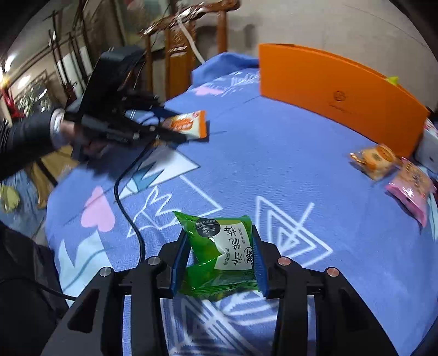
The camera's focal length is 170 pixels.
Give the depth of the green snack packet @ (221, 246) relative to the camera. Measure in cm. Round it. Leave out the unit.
9

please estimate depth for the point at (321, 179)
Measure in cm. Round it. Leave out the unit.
16

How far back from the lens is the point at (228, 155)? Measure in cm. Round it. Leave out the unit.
20

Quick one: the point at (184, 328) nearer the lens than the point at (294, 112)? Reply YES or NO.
YES

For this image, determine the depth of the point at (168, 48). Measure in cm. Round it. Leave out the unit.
58

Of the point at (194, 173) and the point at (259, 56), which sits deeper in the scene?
point at (259, 56)

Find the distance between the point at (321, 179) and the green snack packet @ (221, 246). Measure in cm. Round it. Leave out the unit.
14

